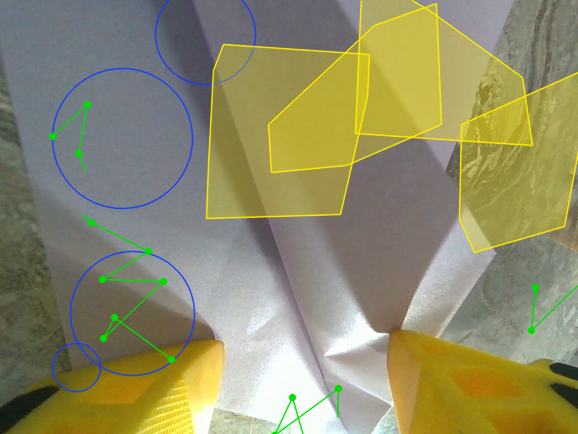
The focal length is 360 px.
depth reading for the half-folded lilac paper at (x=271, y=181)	7.3 centimetres
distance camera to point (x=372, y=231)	9.1 centimetres
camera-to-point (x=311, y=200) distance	7.8 centimetres
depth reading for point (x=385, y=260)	9.8 centimetres
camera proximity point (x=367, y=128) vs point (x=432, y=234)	point (x=367, y=128)
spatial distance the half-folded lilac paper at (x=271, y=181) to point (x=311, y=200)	1.1 centimetres
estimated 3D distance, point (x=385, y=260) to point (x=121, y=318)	6.6 centimetres
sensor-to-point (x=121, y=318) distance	7.2 centimetres
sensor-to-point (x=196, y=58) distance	5.6 centimetres
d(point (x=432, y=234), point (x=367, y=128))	4.3 centimetres
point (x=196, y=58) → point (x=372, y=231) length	5.8 centimetres
